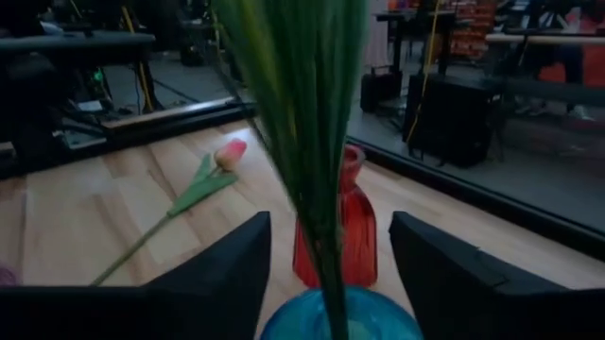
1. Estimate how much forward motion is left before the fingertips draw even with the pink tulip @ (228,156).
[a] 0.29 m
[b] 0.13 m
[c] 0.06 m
a
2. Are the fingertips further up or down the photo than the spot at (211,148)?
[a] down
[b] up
a
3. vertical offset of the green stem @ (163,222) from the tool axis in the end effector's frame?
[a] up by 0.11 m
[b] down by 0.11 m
b
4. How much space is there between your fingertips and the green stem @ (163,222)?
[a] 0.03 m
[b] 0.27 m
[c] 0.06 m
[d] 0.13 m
b
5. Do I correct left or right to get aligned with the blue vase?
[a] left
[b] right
b
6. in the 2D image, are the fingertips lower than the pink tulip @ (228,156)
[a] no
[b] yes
b
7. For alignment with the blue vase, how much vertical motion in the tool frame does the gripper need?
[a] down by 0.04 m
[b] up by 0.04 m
a
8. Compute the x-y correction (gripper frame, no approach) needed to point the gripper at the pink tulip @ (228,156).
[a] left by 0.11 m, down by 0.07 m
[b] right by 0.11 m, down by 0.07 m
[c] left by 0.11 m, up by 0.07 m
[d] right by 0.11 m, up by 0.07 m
a
